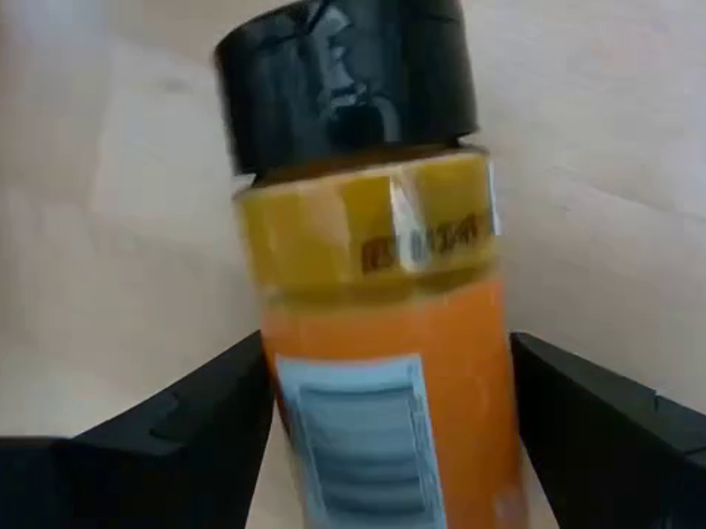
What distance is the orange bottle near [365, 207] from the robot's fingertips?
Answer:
5.0 cm
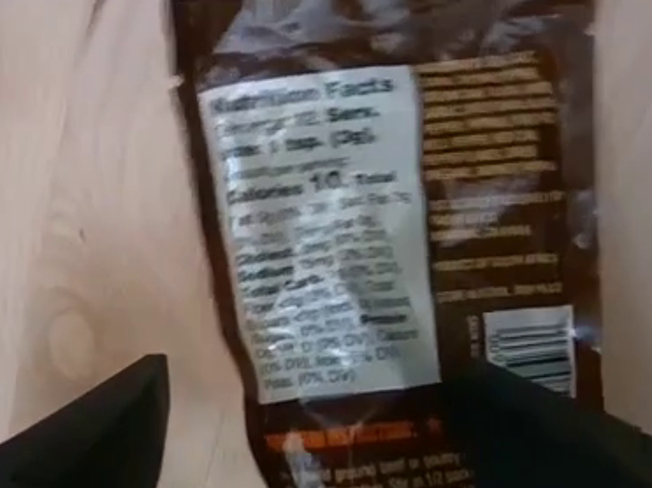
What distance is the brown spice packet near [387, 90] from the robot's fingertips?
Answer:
5.7 cm
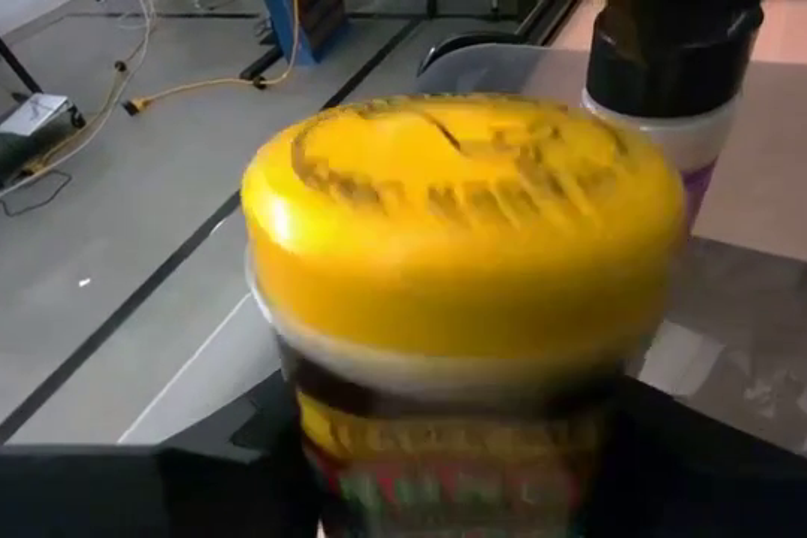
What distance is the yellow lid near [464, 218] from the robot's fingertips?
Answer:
6.1 cm
